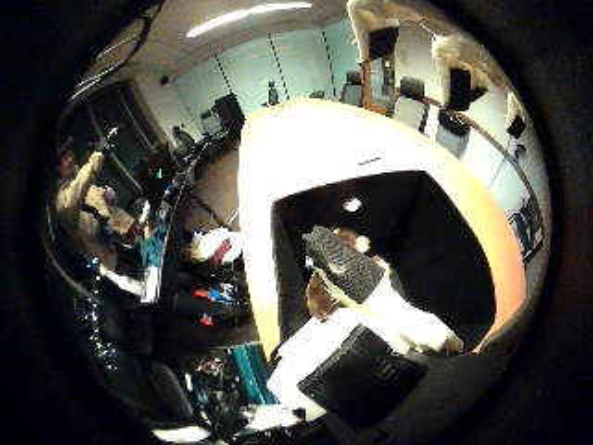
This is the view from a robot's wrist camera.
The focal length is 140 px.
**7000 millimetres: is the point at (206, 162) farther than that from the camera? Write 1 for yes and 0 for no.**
0

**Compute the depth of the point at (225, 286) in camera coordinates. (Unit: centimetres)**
91.2 centimetres

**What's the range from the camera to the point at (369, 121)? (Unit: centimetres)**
92.4 centimetres

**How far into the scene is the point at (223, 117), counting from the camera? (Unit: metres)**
2.766 metres

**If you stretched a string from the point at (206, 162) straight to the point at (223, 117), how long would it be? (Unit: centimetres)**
126.7 centimetres

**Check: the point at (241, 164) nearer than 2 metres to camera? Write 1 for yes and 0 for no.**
1

